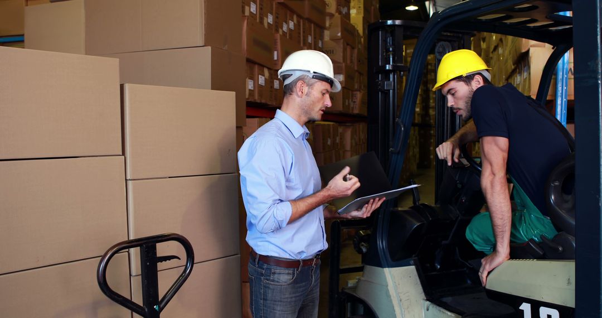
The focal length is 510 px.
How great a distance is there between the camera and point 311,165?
2.27m

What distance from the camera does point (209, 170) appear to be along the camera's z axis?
8.47ft

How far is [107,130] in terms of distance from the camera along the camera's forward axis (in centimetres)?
218

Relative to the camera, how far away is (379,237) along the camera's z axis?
2.62m

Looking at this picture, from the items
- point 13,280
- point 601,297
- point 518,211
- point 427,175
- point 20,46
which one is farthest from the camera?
point 427,175

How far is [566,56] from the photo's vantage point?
328 cm

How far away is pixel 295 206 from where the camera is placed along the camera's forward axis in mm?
1988

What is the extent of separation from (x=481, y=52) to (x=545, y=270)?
5183mm

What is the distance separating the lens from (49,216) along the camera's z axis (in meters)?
1.98

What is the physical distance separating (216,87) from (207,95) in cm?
45

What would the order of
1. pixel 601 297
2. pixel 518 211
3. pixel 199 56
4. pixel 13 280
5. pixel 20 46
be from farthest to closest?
pixel 20 46
pixel 199 56
pixel 518 211
pixel 13 280
pixel 601 297

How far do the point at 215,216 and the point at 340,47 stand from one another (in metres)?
3.84

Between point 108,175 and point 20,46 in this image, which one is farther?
point 20,46

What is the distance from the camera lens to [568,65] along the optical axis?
3.45 meters

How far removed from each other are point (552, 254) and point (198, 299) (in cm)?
164

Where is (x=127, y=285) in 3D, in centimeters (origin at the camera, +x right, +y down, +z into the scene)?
(-77, 56, 227)

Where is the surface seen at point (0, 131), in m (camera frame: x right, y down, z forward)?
(-1.09, -0.10, 1.85)

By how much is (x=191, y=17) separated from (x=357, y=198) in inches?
63.0

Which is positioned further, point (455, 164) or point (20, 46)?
point (20, 46)

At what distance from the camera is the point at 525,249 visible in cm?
208

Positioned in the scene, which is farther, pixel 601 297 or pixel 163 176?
pixel 163 176

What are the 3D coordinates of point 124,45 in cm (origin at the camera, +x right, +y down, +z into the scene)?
(-112, -72, 322)

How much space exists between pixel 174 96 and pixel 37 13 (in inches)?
67.8
